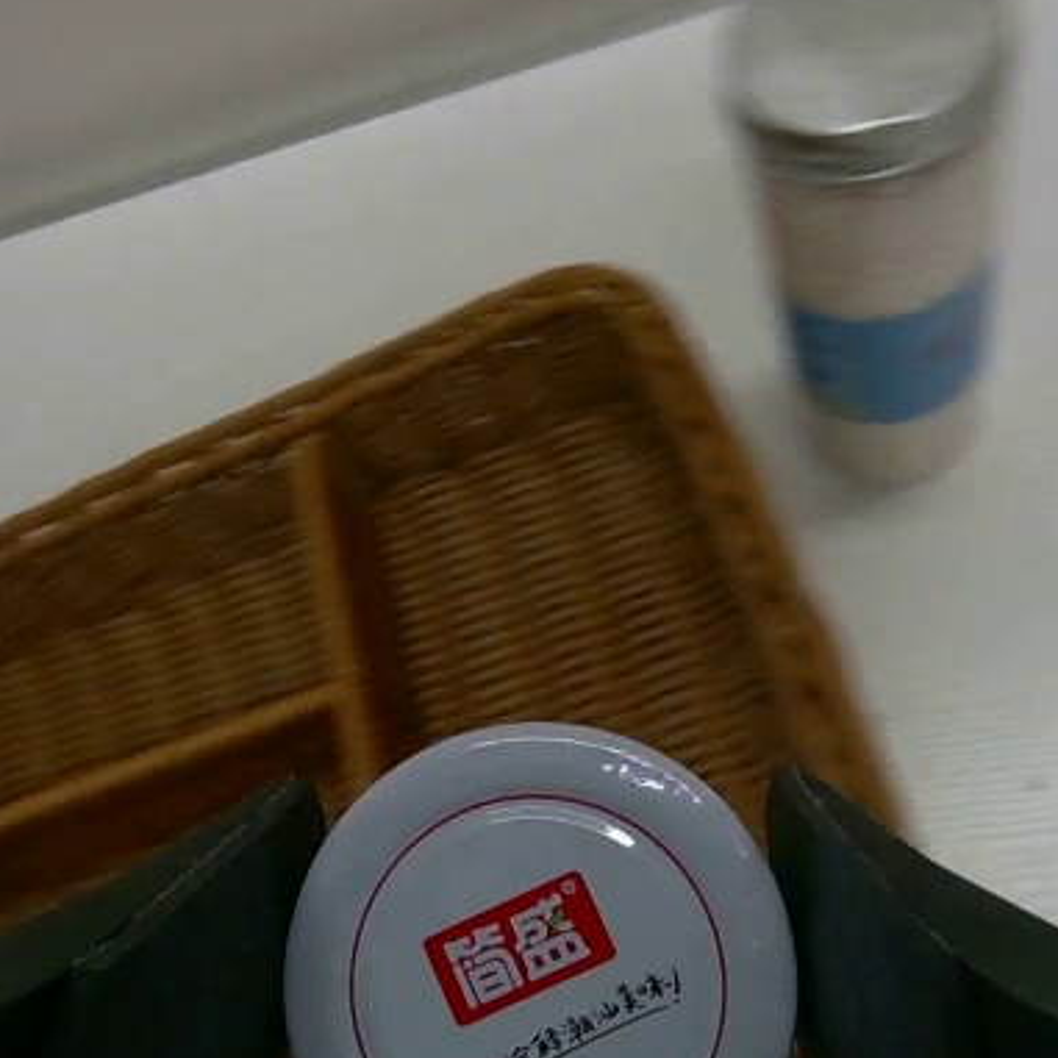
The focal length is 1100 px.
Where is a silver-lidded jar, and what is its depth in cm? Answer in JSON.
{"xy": [867, 84], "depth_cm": 22.0}
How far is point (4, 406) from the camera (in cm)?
48.3
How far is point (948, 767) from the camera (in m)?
0.311
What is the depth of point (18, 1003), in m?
0.074
